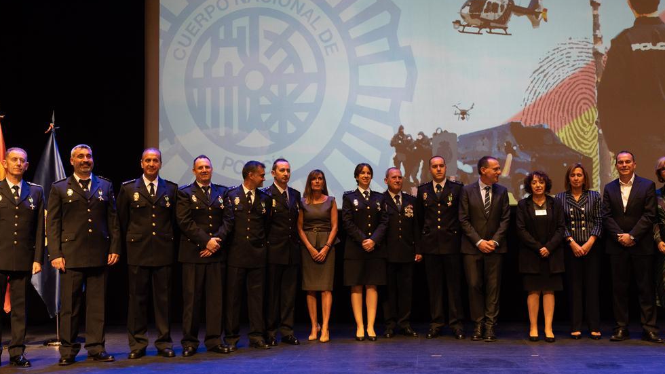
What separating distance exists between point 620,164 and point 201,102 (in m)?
3.73

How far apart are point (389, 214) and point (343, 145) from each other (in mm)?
983

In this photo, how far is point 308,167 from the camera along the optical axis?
6.61 metres

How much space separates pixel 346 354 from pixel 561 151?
2684 mm

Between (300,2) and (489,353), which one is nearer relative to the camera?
(489,353)

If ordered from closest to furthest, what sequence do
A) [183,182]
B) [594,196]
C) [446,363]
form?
[446,363] < [594,196] < [183,182]

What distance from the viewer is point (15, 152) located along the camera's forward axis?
4.87 metres

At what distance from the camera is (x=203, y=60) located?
6812 millimetres

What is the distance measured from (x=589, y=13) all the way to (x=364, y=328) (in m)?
3.43

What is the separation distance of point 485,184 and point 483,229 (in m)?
0.36

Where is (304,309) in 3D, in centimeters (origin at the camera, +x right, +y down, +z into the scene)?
(-28, 121, 718)

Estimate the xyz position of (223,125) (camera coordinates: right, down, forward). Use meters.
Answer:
(-1.02, -0.58, 6.72)

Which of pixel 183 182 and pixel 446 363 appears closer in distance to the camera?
pixel 446 363

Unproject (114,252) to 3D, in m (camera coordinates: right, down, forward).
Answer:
(-1.52, 0.45, 5.02)

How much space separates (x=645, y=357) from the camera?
4.82 metres

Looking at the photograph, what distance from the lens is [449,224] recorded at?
5.86m

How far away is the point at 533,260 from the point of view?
565 cm

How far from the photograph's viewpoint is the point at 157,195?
515 centimetres

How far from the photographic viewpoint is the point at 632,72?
6.17 meters

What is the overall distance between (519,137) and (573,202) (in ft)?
2.78

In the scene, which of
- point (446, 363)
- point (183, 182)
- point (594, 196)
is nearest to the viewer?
point (446, 363)

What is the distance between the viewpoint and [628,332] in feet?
18.4

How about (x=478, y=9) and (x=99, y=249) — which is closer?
(x=99, y=249)
